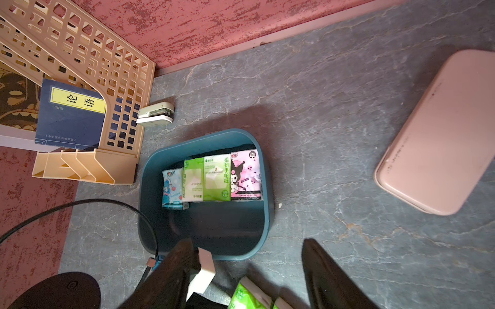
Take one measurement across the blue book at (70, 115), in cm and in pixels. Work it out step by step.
Real size ≈ 12.8 cm
Edges: (66, 147), (75, 86)
Size in pixels = sqrt((75 - 66)^2 + (147 - 86)^2) = 62 px
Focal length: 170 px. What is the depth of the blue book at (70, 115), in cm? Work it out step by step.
Distance = focal length * real size / size in pixels = 170 * 12.8 / 62 = 35.1 cm
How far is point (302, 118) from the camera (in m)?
0.279
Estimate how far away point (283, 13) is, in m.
0.321
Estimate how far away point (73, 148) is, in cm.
39.0
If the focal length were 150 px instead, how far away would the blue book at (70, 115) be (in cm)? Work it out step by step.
Distance = focal length * real size / size in pixels = 150 * 12.8 / 62 = 31.0 cm
